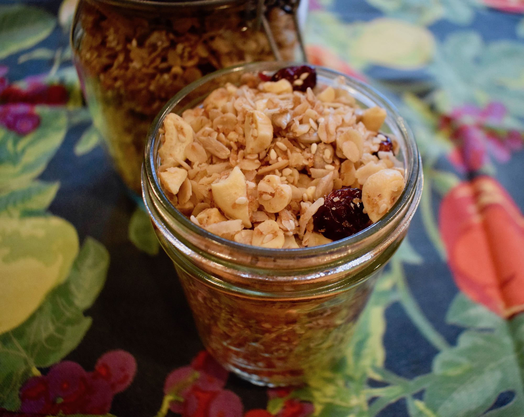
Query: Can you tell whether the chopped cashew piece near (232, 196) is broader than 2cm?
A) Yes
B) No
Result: B) No
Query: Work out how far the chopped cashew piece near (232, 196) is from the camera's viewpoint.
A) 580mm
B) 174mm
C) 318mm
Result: B) 174mm
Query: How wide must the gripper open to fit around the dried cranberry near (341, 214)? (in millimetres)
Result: 13mm
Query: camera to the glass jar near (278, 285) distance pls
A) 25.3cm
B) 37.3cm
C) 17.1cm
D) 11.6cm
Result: C) 17.1cm
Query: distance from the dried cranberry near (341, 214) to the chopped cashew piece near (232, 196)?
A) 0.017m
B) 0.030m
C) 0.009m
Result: B) 0.030m
